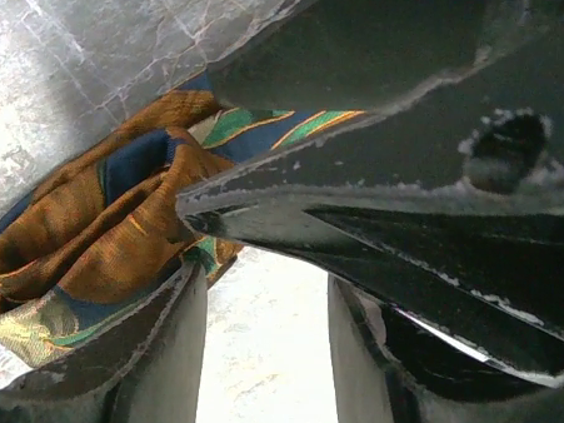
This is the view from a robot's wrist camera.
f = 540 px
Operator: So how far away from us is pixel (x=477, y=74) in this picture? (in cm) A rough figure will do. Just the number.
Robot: 6
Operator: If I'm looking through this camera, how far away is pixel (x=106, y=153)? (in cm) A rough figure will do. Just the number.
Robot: 15
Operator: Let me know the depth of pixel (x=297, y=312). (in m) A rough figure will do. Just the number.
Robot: 0.20
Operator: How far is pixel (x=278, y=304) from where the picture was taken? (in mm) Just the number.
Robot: 197
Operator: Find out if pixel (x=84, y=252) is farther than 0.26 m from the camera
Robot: no
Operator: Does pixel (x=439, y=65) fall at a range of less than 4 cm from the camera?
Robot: no
